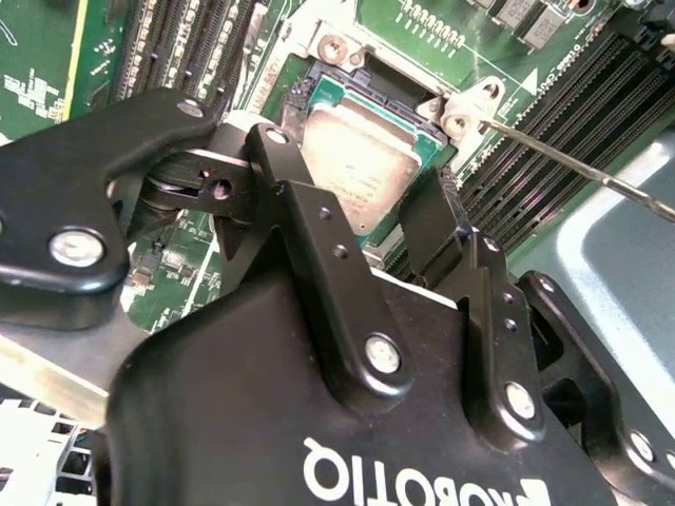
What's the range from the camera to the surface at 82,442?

The camera is 22.0 centimeters from the surface at 82,442.

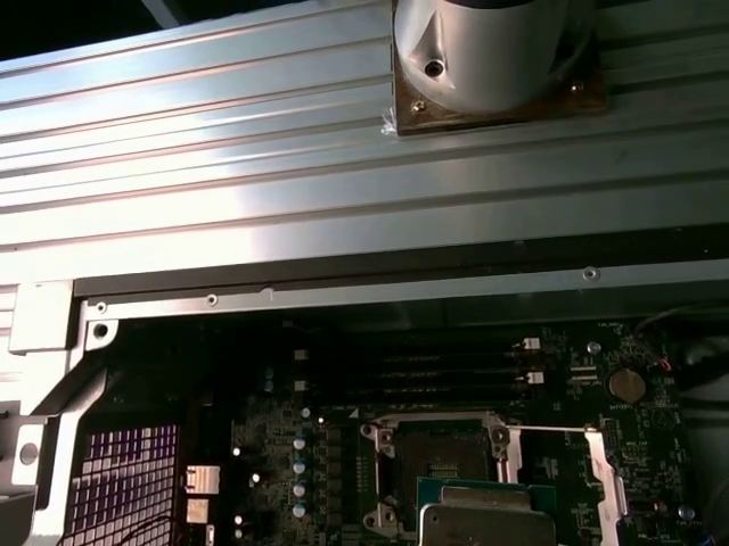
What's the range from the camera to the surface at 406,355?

The camera is 28.3 centimeters from the surface at 406,355.

